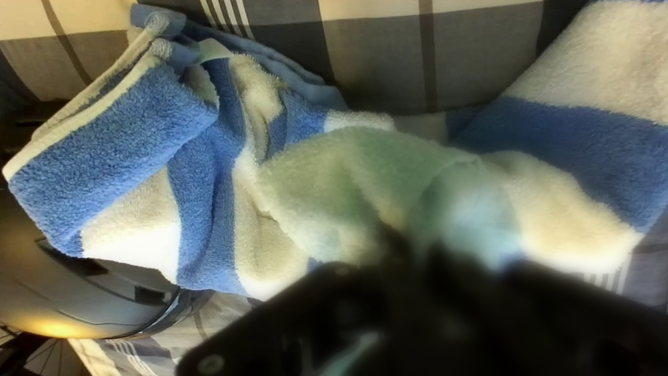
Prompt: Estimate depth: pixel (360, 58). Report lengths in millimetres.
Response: around 320 millimeters

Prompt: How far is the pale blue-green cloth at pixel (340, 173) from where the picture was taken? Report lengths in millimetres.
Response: around 168 millimeters

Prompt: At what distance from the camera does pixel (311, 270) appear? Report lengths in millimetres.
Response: around 340 millimeters

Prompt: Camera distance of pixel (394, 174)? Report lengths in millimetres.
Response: around 155 millimeters

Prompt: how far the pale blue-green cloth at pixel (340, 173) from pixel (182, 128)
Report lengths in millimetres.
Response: around 145 millimeters

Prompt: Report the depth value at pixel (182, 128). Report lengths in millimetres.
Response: around 264 millimeters

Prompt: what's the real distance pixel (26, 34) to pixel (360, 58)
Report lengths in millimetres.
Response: around 310 millimeters

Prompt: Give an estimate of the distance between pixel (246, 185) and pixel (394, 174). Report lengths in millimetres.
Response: around 216 millimeters

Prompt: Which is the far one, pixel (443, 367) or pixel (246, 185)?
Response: pixel (246, 185)

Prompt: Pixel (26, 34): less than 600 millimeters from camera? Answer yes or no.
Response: yes

